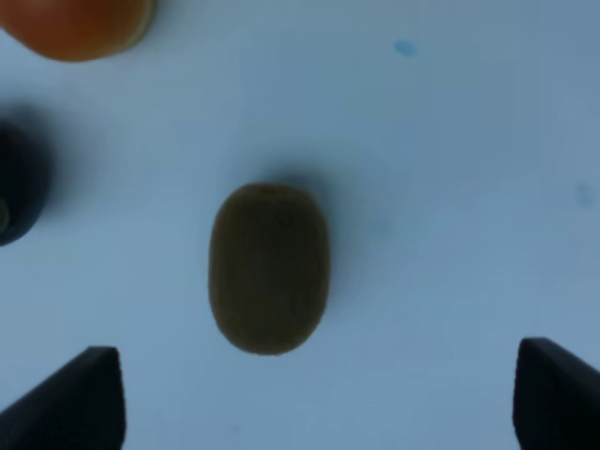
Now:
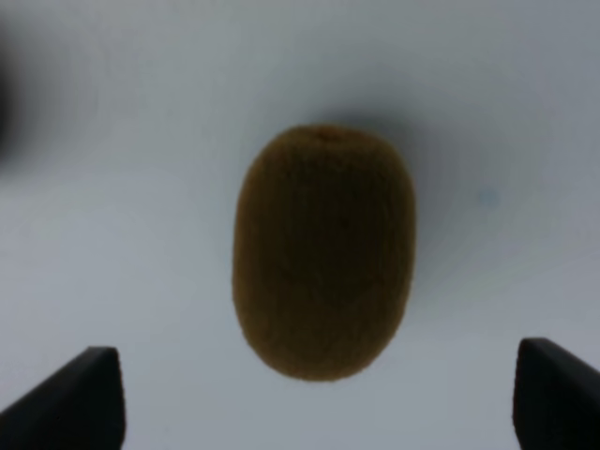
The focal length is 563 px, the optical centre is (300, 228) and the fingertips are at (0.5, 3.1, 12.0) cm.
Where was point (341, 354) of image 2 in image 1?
[281, 334]
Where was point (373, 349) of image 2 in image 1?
[305, 331]
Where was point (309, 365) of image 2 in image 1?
[259, 342]
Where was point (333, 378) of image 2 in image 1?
[277, 351]
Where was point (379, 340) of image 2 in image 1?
[308, 325]
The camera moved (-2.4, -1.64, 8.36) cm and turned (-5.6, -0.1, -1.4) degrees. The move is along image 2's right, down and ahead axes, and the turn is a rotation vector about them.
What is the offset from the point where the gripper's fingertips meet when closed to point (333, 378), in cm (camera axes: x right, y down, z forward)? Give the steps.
Match in image 1: (277, 351)
Lens distortion: small
Without the rotation = (277, 351) rotated by (5.6, 0.1, 1.4) degrees = (276, 294)
Shift in y = 294 - 378 = -84 px
Pixels from centre = 294 - 228 = 66 px
Depth = (focal length * move down - pixels from centre * move ahead) / shift = (563 * (-1.64) - 66 * 8.36) / (-84) = (-923.32 - 551.76) / (-84) = -1475.08 / (-84) = 17.6 cm
Right of the camera = (x - centre x) * depth / focal length = (333 - 300) * 17.6 / 563 = 1.0 cm
Down from the camera = (y - centre y) * depth / focal length = (378 - 228) * 17.6 / 563 = 4.7 cm
From the fingertips = (right, down, depth) - fingertips = (1.0, 4.7, 17.6) - (0.5, 3.1, 12.0) = (0.5, 1.6, 5.6) cm
Is that point where the fingertips would close? no
